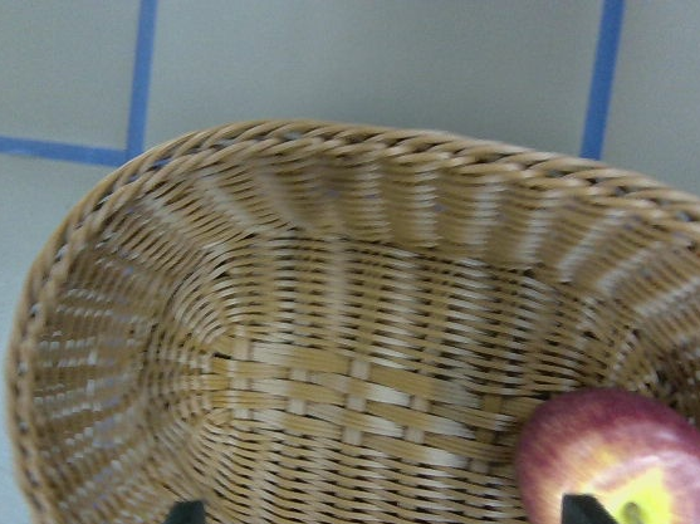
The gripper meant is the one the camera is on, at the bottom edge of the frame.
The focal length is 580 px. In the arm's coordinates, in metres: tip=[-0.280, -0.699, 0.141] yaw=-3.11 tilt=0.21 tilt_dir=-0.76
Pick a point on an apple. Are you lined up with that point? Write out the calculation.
Apple: at (612, 445)
Where the gripper would land: (401, 426)
Error right in the picture ≈ 0.085 m
Error up in the picture ≈ 0.001 m
Picture right, in the arm's axes = (cos(yaw), sin(yaw)) = (cos(-3.11), sin(-3.11)) = (-1.000, -0.032)
Picture up, in the arm's axes = (-sin(yaw), cos(yaw)) = (0.032, -1.000)
Move = error right * picture right + error up * picture up = 0.085 * (-1.000, -0.032) + 0.001 * (0.032, -1.000) = (-0.085, -0.004) m
Goal = tip + move = (-0.280, -0.699) + (-0.085, -0.004) = (-0.365, -0.703) m
Distance to move = sqrt((-0.085)^2 + (-0.004)^2) = 0.085 m
Lined up (within 0.02 m)? 0.085 >= 0.02, so no
